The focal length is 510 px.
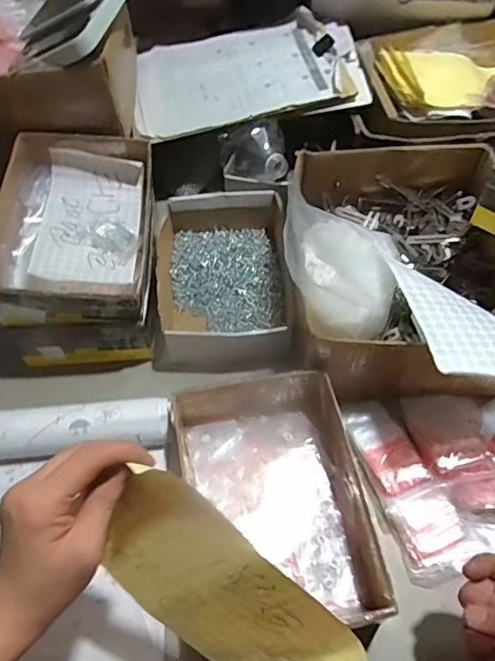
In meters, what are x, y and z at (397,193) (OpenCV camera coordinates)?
(0.210, -0.192, 0.747)

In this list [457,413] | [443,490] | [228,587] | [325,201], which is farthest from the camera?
[325,201]

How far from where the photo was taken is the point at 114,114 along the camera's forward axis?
667mm

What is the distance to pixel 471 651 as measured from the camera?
39.2 centimetres

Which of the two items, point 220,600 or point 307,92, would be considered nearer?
point 220,600

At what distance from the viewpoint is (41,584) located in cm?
29.1

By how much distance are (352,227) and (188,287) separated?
0.228 m

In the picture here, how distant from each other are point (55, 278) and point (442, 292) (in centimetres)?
43.3

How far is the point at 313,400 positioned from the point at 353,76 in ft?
1.649

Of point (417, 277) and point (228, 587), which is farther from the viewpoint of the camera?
point (417, 277)

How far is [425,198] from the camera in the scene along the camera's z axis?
0.747m

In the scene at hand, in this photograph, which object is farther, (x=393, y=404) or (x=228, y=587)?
(x=393, y=404)

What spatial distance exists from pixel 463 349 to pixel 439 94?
1.518 ft

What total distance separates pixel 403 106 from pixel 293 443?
1.778 feet

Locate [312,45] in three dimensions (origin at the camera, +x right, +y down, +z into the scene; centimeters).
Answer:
(9.8, -43.6, 82.5)

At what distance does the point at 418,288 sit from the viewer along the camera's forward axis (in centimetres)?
54.6

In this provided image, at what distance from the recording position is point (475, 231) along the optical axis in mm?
714

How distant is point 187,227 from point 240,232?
78 mm

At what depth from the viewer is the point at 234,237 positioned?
2.495 feet

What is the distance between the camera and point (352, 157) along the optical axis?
2.334 ft

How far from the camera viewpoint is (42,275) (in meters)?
0.595

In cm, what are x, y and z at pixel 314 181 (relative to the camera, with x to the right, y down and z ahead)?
(9.1, -20.5, 73.0)

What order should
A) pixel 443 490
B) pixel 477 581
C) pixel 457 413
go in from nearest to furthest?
pixel 477 581 < pixel 443 490 < pixel 457 413
